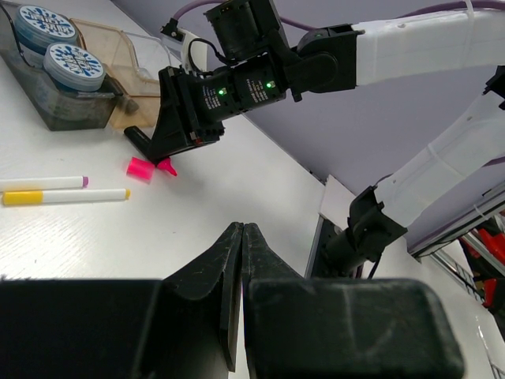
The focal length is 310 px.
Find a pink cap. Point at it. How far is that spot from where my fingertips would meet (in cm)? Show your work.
Where the fingertips would meet: at (242, 227), depth ≈ 14.9 cm
Pink cap: at (140, 169), depth ≈ 40.2 cm
Forward = object depth - fingertip depth = 40.2 - 14.9 = 25.3 cm
Right of the fingertips ≈ -14.3 cm
Down from the fingertips ≈ -4.8 cm
Distance = sqrt(forward^2 + right^2 + down^2) = sqrt(25.3^2 + (-14.3)^2 + (-4.8)^2) = 29.5 cm
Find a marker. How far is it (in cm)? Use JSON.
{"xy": [27, 197], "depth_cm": 29.6}
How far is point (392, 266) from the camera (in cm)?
67.7
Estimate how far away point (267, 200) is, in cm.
55.3
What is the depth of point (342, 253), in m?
0.507
